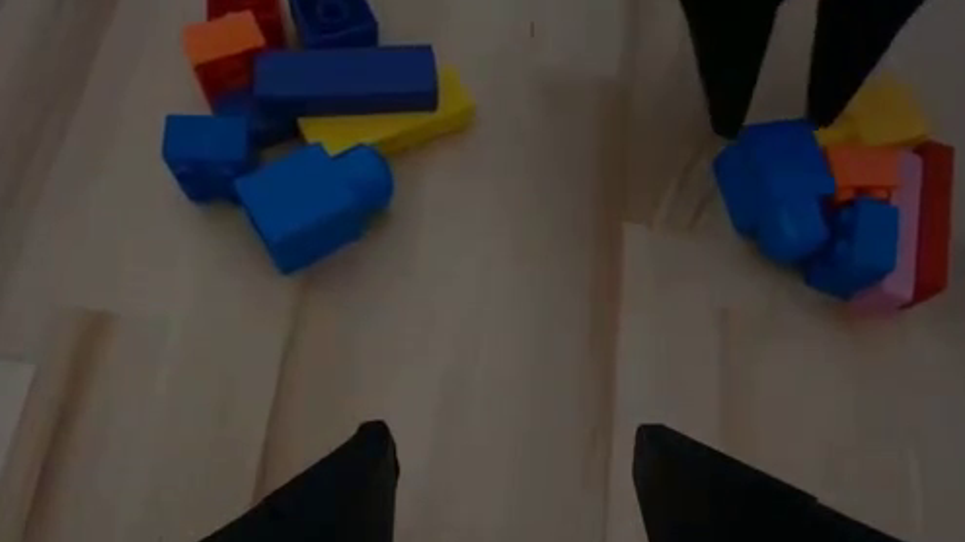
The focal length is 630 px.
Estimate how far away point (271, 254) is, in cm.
25.0
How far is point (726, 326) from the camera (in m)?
0.287
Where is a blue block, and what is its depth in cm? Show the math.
Pixel: (318, 80)
Edges: (253, 85), (434, 78)
Size in pixels = sqrt((434 - 253)**2 + (85 - 78)**2) = 181 px
Actual size ~ 7.6 cm
Distance = focal length * actual size / size in pixels = 630 * 7.6 / 181 = 26.5 cm
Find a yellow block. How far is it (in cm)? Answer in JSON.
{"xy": [392, 133], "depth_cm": 27.6}
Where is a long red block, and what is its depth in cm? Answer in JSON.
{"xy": [934, 153], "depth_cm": 29.7}
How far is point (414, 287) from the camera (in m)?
0.274
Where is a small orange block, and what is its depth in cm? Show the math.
Pixel: (223, 39)
Edges: (194, 66), (262, 37)
Size in pixels = sqrt((262 - 194)**2 + (66 - 37)**2) = 74 px
Actual size ~ 3.1 cm
Distance = focal length * actual size / size in pixels = 630 * 3.1 / 74 = 26.4 cm
